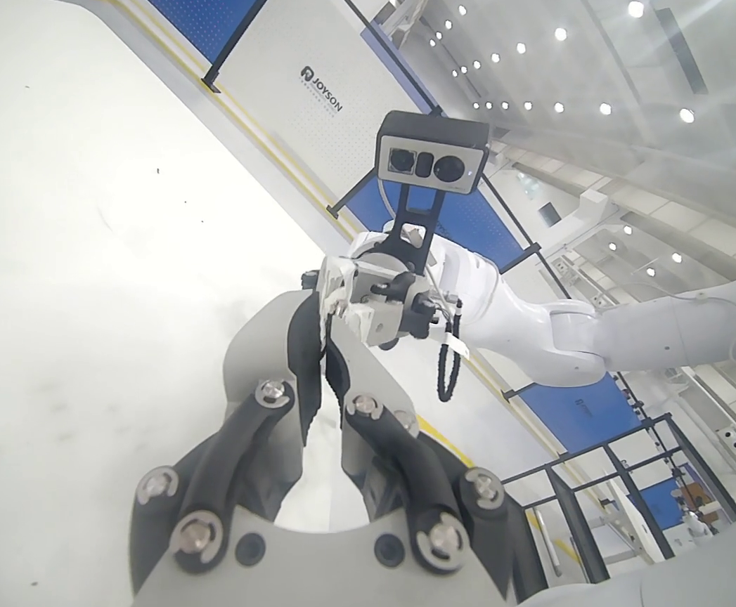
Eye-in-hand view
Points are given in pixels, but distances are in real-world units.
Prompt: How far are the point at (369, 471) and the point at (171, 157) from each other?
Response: 46.0 centimetres

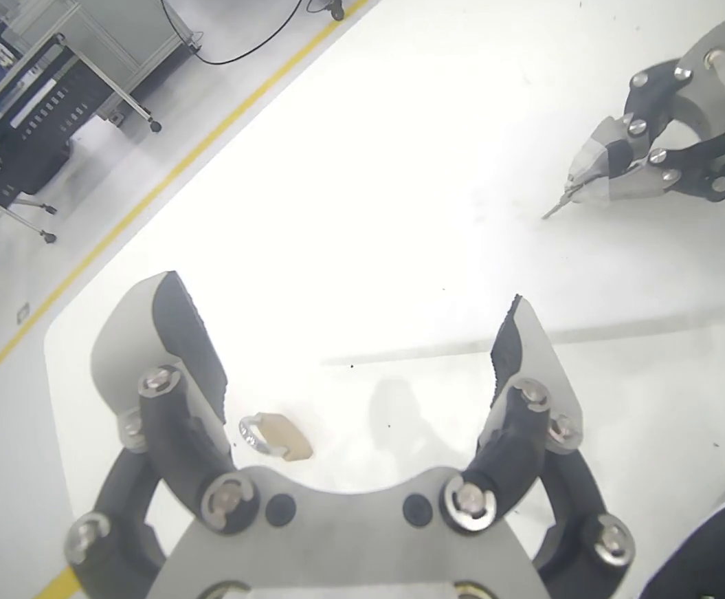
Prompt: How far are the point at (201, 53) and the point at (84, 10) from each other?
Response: 79.3 centimetres

